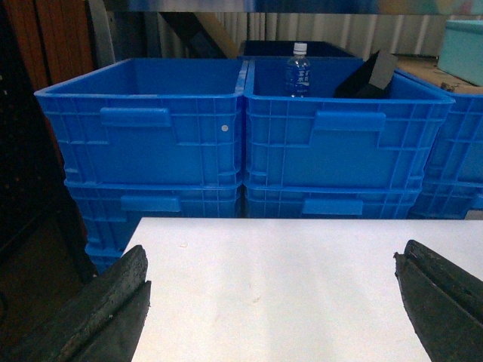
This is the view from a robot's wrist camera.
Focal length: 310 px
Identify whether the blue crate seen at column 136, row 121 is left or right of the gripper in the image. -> left
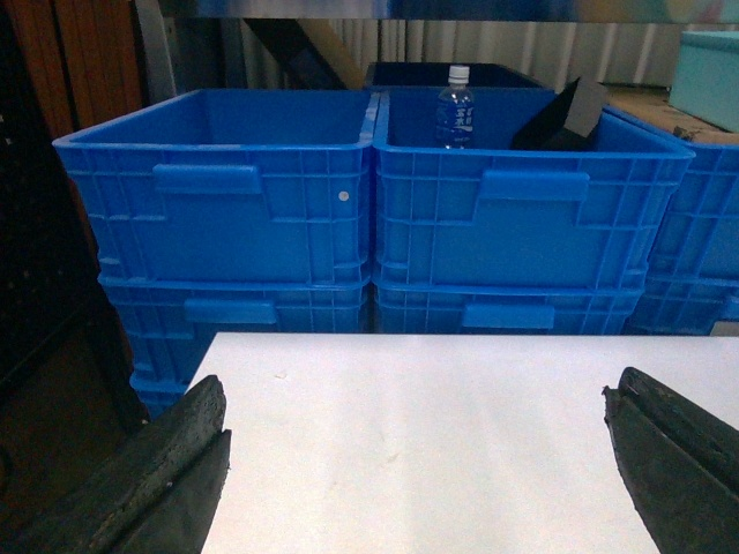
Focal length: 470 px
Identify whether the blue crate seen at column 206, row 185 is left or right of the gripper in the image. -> left
